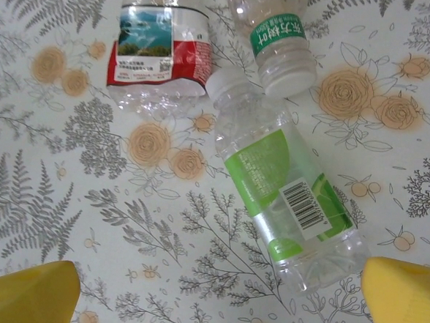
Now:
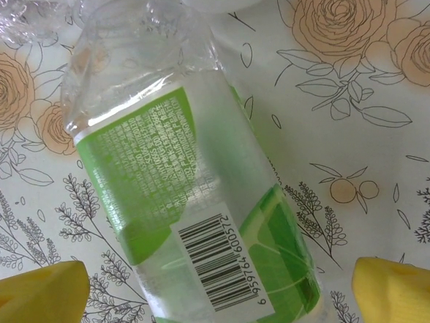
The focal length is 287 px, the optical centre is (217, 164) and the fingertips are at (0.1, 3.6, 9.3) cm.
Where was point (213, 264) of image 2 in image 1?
[300, 206]
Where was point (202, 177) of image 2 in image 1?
[292, 165]
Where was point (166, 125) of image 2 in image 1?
[274, 145]
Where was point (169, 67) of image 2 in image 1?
[270, 121]
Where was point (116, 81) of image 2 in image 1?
[246, 128]
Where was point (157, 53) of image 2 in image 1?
[263, 116]
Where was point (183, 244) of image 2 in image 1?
[285, 197]
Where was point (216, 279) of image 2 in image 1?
[302, 213]
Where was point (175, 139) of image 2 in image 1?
[278, 151]
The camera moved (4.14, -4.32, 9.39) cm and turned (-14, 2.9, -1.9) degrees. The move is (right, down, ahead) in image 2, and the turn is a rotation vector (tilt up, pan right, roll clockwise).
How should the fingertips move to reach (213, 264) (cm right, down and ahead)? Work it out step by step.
Same point in image 1: (300, 206)
Lens distortion: small
Without the rotation = (300, 206) rotated by (14, -2.9, 1.9) degrees = (284, 138)
Disparity in y = 138 − 264 = -126 px
Pixels from centre = 138 − 164 = -26 px
Depth = (focal length × move down − pixels from centre × move ahead) ÷ disparity = (287 × (-4.32) − (-26) × 9.39) ÷ (-126) = (-1239.84 − (-244.14)) ÷ (-126) = -995.7 ÷ (-126) = 7.9 cm
Right of the camera = (x − centre x) × depth ÷ focal length = (213 − 217) × 7.9 ÷ 287 = -0.1 cm
Down from the camera = (y − centre y) × depth ÷ focal length = (264 − 164) × 7.9 ÷ 287 = 2.8 cm
From the fingertips = (right, down, depth) − fingertips = (-0.1, 2.8, 7.9) − (0.1, 3.6, 9.3) = (-0.2, -0.8, -1.4) cm
Between the fingers? maybe
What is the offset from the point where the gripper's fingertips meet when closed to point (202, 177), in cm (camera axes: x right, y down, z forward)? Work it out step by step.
Same point in image 1: (292, 165)
Lens distortion: small
Without the rotation = (292, 165) rotated by (14, -2.9, 1.9) degrees = (280, 96)
Disparity in y = 96 − 177 = -81 px
Pixels from centre = 96 − 164 = -68 px
Depth = (focal length × move down − pixels from centre × move ahead) ÷ disparity = (287 × (-4.32) − (-68) × 9.39) ÷ (-81) = (-1239.84 − (-638.52)) ÷ (-81) = -601.32 ÷ (-81) = 7.4 cm
Right of the camera = (x − centre x) × depth ÷ focal length = (202 − 217) × 7.4 ÷ 287 = -0.4 cm
Down from the camera = (y − centre y) × depth ÷ focal length = (177 − 164) × 7.4 ÷ 287 = 0.3 cm
From the fingertips = (right, down, depth) − fingertips = (-0.4, 0.3, 7.4) − (0.1, 3.6, 9.3) = (-0.5, -3.3, -1.9) cm
Between the fingers? no
